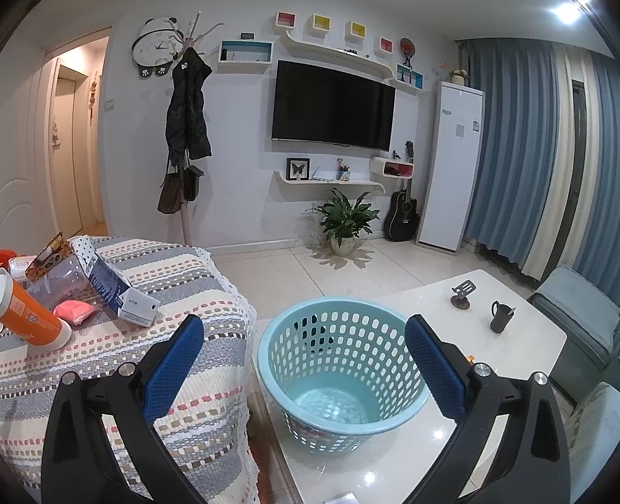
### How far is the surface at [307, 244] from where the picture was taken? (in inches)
about 86.9 inches

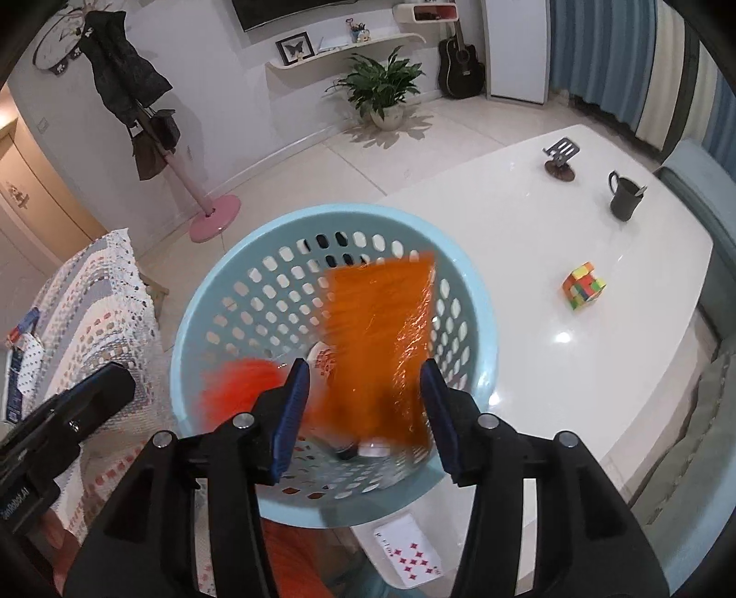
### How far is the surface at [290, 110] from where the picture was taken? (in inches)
about 55.2 inches

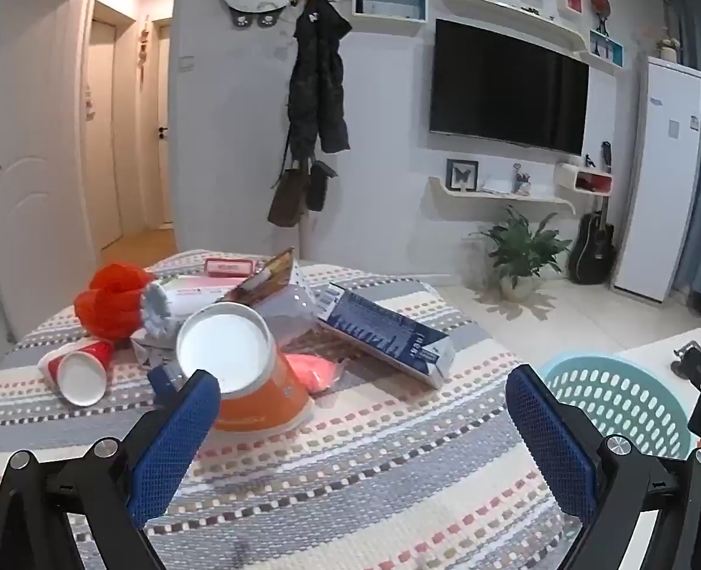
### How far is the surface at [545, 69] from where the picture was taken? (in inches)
about 62.6 inches

